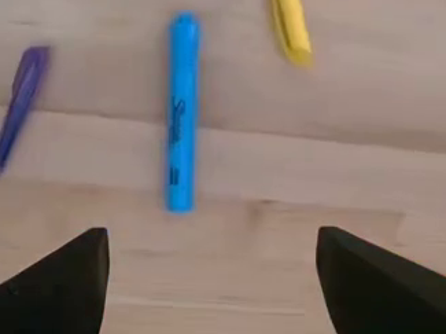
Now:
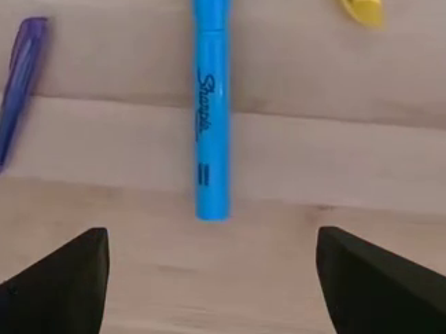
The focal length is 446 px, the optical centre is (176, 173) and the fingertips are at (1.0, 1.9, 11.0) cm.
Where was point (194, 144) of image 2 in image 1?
[167, 152]
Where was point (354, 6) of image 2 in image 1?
[292, 52]
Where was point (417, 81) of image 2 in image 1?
[336, 108]
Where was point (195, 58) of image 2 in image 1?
[170, 86]
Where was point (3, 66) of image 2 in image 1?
[7, 85]
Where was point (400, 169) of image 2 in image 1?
[323, 173]
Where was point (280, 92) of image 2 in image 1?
[235, 113]
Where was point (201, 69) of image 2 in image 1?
[175, 95]
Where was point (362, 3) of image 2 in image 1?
[298, 50]
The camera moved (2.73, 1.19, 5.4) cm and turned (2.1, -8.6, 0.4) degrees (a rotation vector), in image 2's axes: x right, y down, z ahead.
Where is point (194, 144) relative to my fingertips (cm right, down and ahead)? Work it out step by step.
Match in image 1: (167, 152)
Lens distortion: small
Corrected for the turn = (167, 152) rotated by (-2.1, 8.6, -0.4) degrees = (234, 168)
Parallax in x = 234 - 194 = 40 px
Pixels from centre = 234 - 176 = 58 px
Depth = (focal length * move right - pixels from centre * move ahead) / parallax = (446 * 2.73 - 58 * 5.4) / 40 = (1217.58 - 313.2) / 40 = 904.38 / 40 = 22.6 cm
Right of the camera = (x - centre x) * depth / focal length = (194 - 176) * 22.6 / 446 = 0.9 cm
Down from the camera = (y - centre y) * depth / focal length = (144 - 173) * 22.6 / 446 = -1.5 cm
From the fingertips = (right, down, depth) - fingertips = (0.9, -1.5, 22.6) - (1.0, 1.9, 11.0) = (-0.1, -3.4, 11.6) cm
Would the fingertips close on that exact spot? no
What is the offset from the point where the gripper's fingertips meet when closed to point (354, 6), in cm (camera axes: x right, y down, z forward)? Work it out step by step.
Match in image 1: (292, 52)
Lens distortion: small
Corrected for the turn = (292, 52) rotated by (-2.1, 8.6, -0.4) degrees = (365, 63)
Parallax in y = 63 - 6 = 57 px
Pixels from centre = 63 - 173 = -110 px
Depth = (focal length * move down - pixels from centre * move ahead) / parallax = (446 * 1.19 - (-110) * 5.4) / 57 = (530.74 - (-594)) / 57 = 1124.74 / 57 = 19.7 cm
Right of the camera = (x - centre x) * depth / focal length = (354 - 176) * 19.7 / 446 = 7.9 cm
Down from the camera = (y - centre y) * depth / focal length = (6 - 173) * 19.7 / 446 = -7.4 cm
From the fingertips = (right, down, depth) - fingertips = (7.9, -7.4, 19.7) - (1.0, 1.9, 11.0) = (6.9, -9.3, 8.7) cm
Would the fingertips close on that exact spot? no
